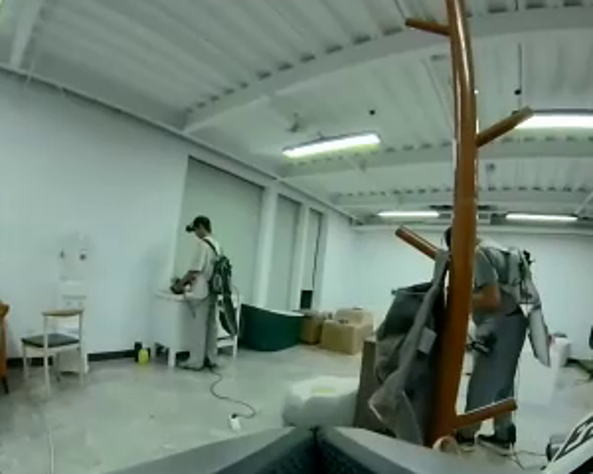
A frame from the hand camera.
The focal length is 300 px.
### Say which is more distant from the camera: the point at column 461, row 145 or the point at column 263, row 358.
The point at column 263, row 358.

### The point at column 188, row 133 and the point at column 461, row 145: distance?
About 4.47 m.

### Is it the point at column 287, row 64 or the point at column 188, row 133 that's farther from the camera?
The point at column 188, row 133.

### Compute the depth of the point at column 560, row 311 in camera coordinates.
About 4.56 m.

